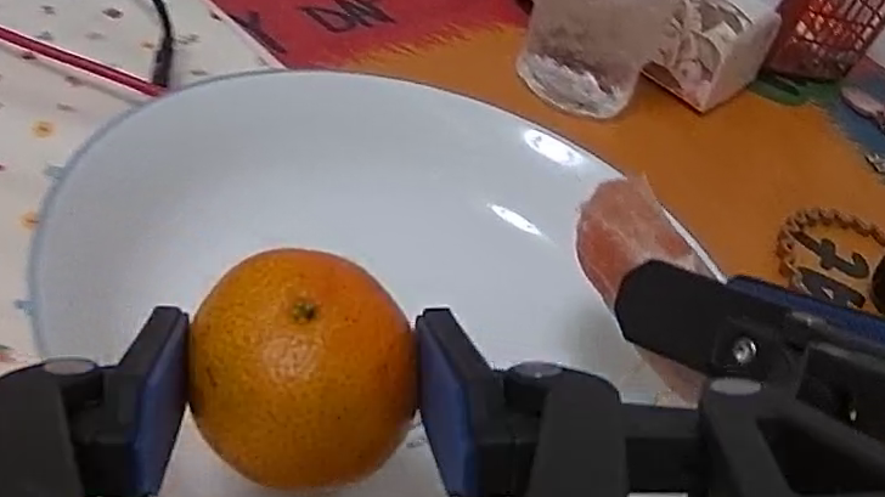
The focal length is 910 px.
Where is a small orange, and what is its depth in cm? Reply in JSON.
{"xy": [302, 353], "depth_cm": 13.2}
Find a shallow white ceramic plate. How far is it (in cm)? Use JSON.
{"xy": [456, 199], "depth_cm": 30.9}
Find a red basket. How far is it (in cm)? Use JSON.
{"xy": [841, 1], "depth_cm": 50.0}
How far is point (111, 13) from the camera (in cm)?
39.9
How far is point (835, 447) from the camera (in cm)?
7.8
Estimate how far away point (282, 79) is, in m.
0.308
